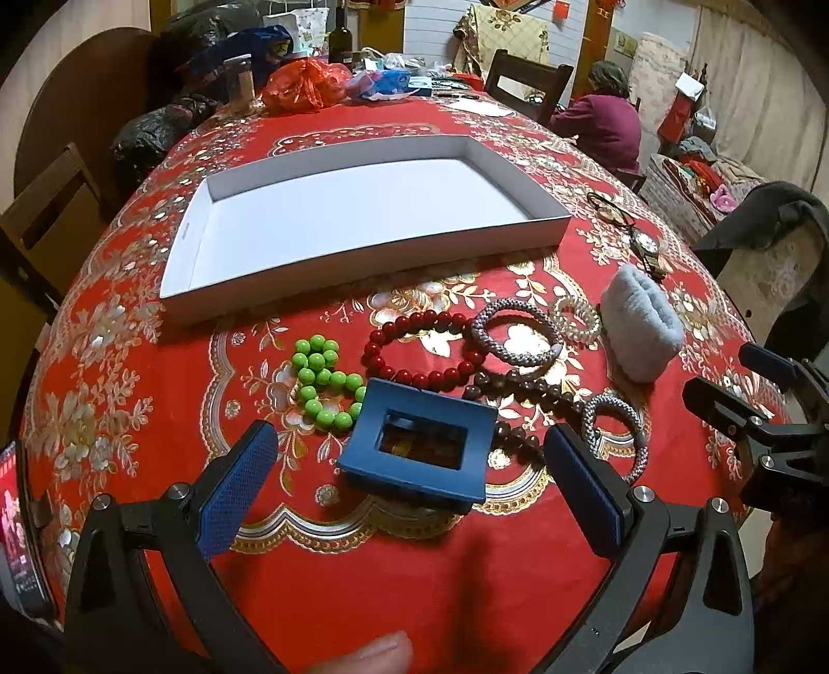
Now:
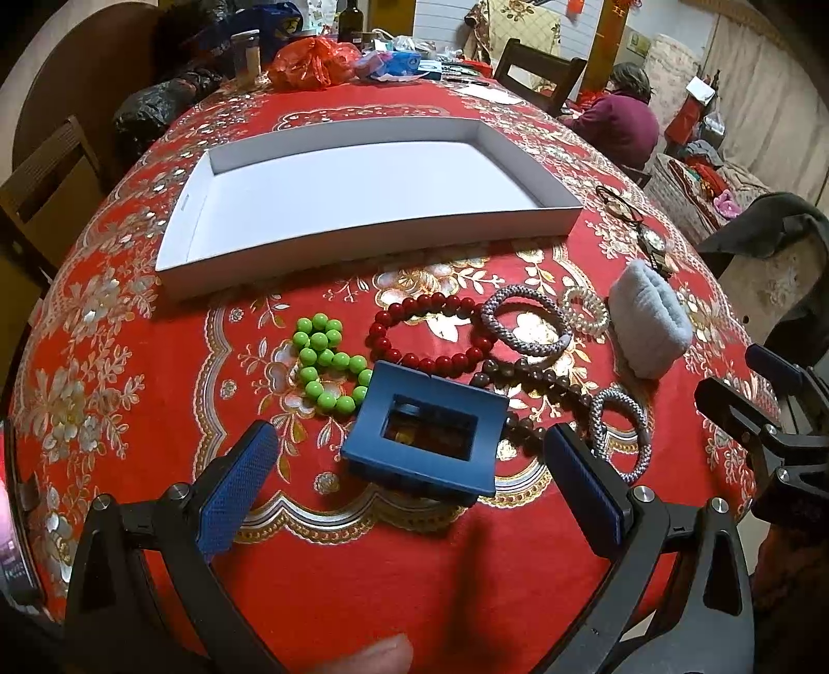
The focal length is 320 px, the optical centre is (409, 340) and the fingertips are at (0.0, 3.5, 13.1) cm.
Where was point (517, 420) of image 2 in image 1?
[509, 429]
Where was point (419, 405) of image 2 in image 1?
[412, 418]
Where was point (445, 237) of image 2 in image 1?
[437, 255]
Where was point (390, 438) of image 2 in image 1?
[386, 451]
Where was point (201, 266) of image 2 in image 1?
[203, 292]
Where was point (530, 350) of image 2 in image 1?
[520, 361]
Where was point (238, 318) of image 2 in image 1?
[240, 341]
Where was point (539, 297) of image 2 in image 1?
[529, 308]
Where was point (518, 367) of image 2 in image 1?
[509, 379]
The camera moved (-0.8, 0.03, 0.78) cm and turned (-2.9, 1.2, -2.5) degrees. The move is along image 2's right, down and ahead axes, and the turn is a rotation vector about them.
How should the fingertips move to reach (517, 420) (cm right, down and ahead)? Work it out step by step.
Match in image 1: (509, 429)
Lens distortion: small
With the camera's turn undone = (509, 429) rotated by (2.9, -1.2, 2.5) degrees = (497, 415)
Shift in x = 497 - 517 = -20 px
Pixels from centre = 497 - 409 = 88 px
Depth = (focal length · move right - pixels from centre · move ahead) / shift = (320 · (-0.8) - 88 · 0.78) / (-20) = (-256 - 68.64) / (-20) = -324.64 / (-20) = 16.2 cm
Right of the camera ≈ 5.9 cm
Down from the camera ≈ 4.3 cm
From the fingertips = (right, down, depth) - fingertips = (5.9, 4.3, 16.2) - (0.0, 3.5, 13.1) = (5.9, 0.8, 3.1) cm
Between the fingers? no
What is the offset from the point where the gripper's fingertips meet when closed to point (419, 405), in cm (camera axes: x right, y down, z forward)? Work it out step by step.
Match in image 1: (412, 418)
Lens distortion: small
With the camera's turn undone = (412, 418) rotated by (2.9, -1.2, 2.5) degrees = (402, 401)
Shift in x = 402 - 419 = -17 px
Pixels from centre = 402 - 409 = -7 px
Depth = (focal length · move right - pixels from centre · move ahead) / shift = (320 · (-0.8) - (-7) · 0.78) / (-17) = (-256 - (-5.46)) / (-17) = -250.54 / (-17) = 14.7 cm
Right of the camera = (x - centre x) · depth / focal length = (419 - 409) · 14.7 / 320 = 0.5 cm
Down from the camera = (y - centre y) · depth / focal length = (405 - 340) · 14.7 / 320 = 3.0 cm
From the fingertips = (right, down, depth) - fingertips = (0.5, 3.0, 14.7) - (0.0, 3.5, 13.1) = (0.5, -0.5, 1.6) cm
Between the fingers? no
